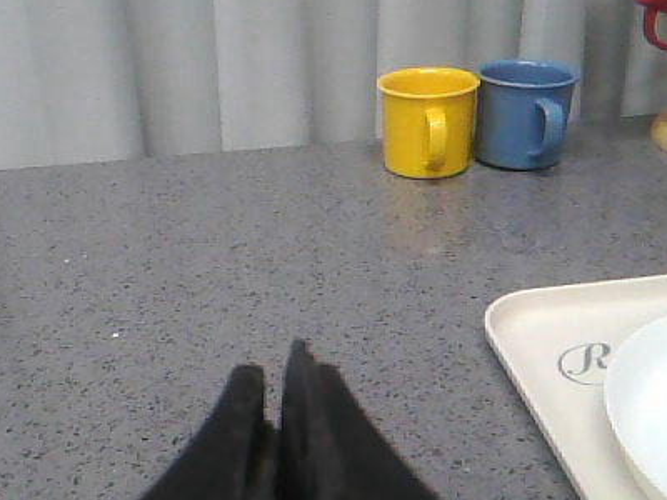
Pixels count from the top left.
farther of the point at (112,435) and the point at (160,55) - the point at (160,55)
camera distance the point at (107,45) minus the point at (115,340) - 20.7 centimeters
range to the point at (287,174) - 65.8 centimeters
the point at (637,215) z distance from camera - 56.9 centimeters
